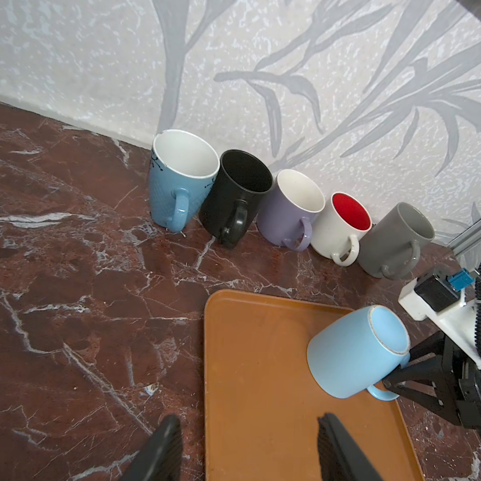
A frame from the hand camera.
**Question:** Which way should the wrist shift in the image, right or left, to go from hovering above the black mug located at x=241, y=189 to hovering above the plain light-blue cup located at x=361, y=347?
**Answer:** Right.

**Question:** Along the image's horizontal, which way should someone push the plain light-blue cup to move it toward the black mug located at x=241, y=189, left or right?
**Answer:** Left.

**Question:** Suppose the picture is drawn on a screen starting at its bottom row. Which shows up first, the blue mug located at x=185, y=160 or the plain light-blue cup?
**Answer:** The plain light-blue cup.

